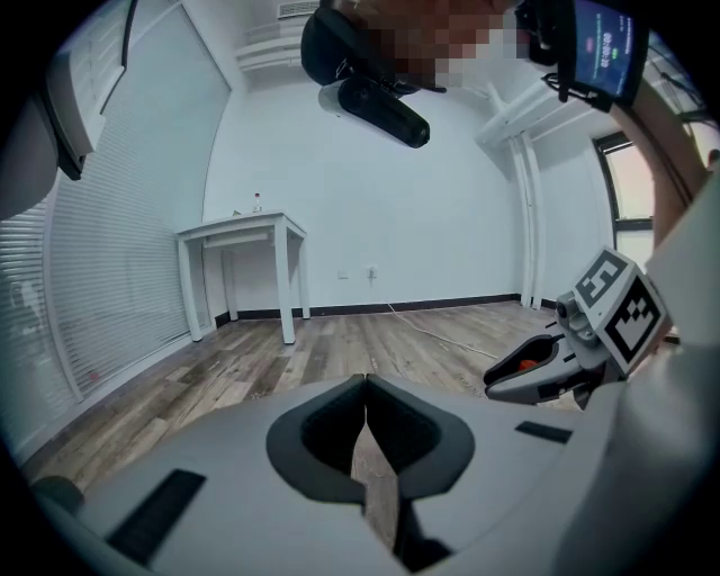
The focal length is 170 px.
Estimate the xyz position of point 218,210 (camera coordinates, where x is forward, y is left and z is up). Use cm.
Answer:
(114.4, 127.3, 67.0)

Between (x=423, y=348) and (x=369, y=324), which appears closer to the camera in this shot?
(x=423, y=348)

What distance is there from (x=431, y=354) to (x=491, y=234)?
1.69 m

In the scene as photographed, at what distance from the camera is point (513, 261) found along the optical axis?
5.616ft

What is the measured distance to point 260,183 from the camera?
1.26 m

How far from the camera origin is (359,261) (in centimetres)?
148.7

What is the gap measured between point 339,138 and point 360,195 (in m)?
0.64

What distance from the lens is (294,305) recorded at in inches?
57.46

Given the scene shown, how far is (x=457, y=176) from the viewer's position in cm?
149.6

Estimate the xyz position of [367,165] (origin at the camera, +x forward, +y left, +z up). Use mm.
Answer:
(1376, -32, 1126)

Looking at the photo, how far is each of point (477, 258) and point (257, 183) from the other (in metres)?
2.33

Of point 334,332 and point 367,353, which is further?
point 334,332

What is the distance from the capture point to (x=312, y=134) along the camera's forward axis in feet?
4.14

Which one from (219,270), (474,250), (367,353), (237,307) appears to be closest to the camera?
(367,353)

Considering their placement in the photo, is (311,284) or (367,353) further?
(311,284)

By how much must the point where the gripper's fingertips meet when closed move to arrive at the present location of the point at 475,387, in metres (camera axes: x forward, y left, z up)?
(0.389, -0.398, -0.314)

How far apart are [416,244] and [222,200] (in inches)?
72.84

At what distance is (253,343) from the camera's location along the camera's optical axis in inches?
36.01

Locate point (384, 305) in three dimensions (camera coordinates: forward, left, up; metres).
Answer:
(1.559, -0.189, -0.171)

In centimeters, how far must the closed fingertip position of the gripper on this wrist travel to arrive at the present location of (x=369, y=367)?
65.8

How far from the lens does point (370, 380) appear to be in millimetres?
99

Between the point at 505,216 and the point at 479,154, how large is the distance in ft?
2.71

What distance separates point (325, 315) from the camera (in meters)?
1.51

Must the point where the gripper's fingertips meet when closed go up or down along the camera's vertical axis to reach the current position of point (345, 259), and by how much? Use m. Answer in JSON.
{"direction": "up", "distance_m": 0.298}

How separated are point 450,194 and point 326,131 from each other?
4.558 ft

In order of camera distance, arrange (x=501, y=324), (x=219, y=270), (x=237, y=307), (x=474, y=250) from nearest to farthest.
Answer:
1. (x=501, y=324)
2. (x=219, y=270)
3. (x=237, y=307)
4. (x=474, y=250)

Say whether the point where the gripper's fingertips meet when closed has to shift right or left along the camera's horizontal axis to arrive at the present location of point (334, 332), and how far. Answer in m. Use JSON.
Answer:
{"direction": "left", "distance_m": 0.206}
